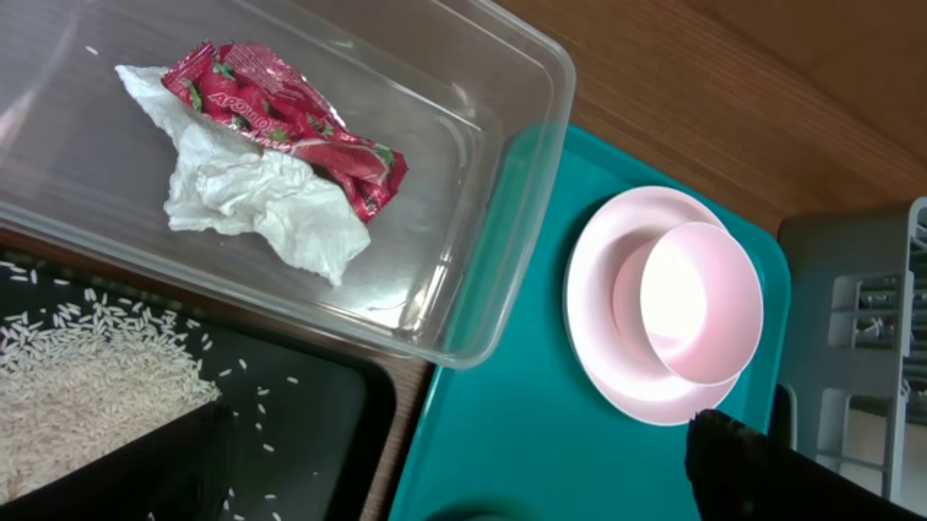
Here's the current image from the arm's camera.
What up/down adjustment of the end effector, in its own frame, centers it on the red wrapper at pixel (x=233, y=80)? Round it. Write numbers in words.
up: five centimetres
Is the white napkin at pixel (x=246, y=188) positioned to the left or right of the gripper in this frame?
left
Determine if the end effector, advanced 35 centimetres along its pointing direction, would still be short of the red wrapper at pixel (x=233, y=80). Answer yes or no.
no
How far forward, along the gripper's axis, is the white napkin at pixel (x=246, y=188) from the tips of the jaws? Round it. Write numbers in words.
eighteen centimetres
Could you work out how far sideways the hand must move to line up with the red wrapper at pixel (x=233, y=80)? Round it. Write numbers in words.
left: twelve centimetres
